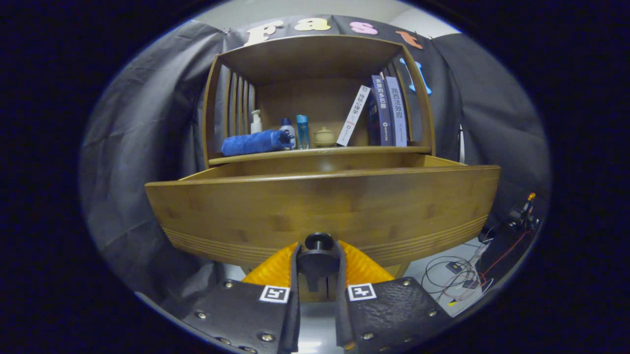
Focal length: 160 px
| the small yellowish pot at pixel (x=324, y=137) range from camera | 21.7 inches. |
| the rolled blue towel at pixel (x=256, y=142) z-depth | 14.1 inches. |
| the white pump bottle at pixel (x=256, y=123) depth estimate | 20.8 inches. |
| pixel (x=288, y=254)-to-pixel (x=401, y=117) depth gap | 10.3 inches. |
| distance from camera to pixel (x=259, y=95) | 23.2 inches. |
